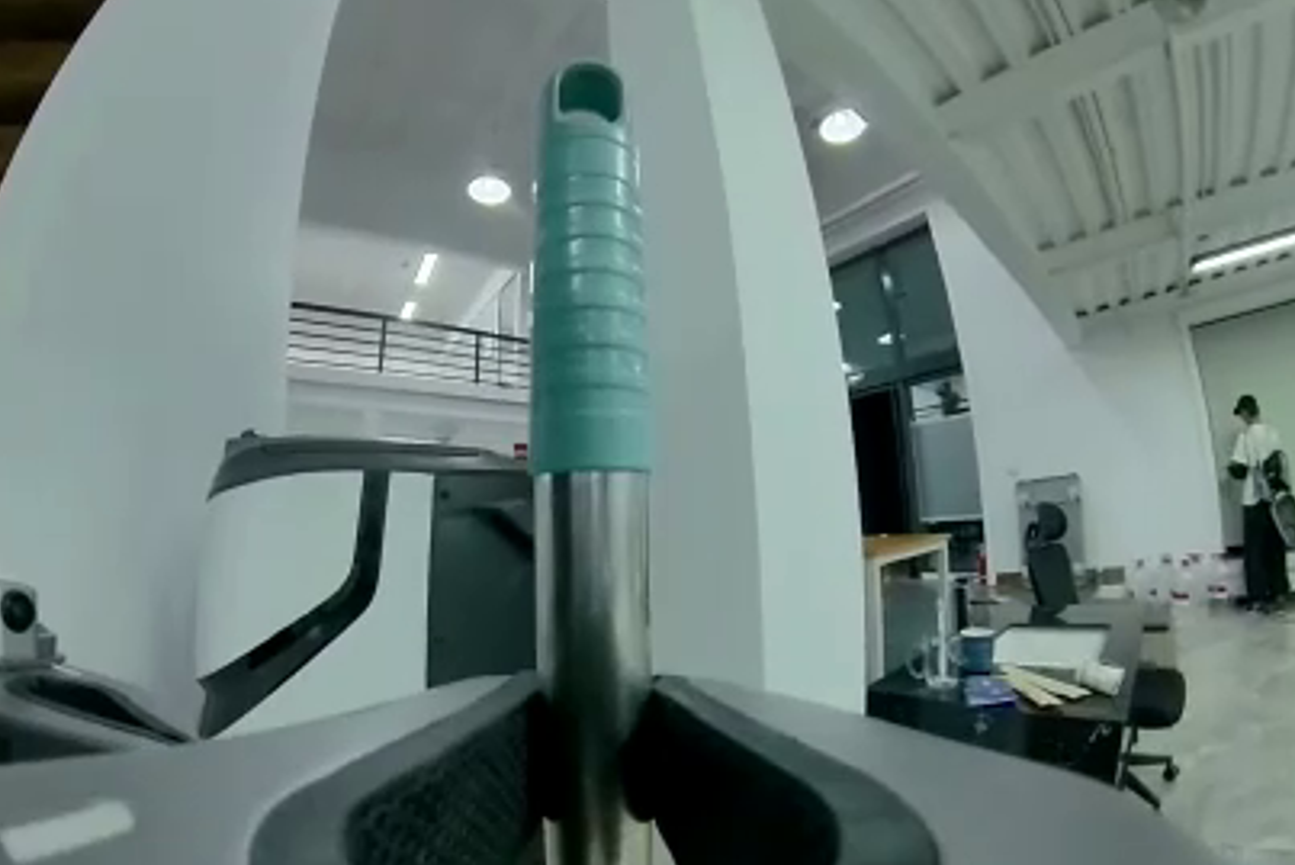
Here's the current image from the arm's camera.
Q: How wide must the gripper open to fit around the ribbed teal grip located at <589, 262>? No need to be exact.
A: Just about 2 centimeters.
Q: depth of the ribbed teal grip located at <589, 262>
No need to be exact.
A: Around 10 centimeters.
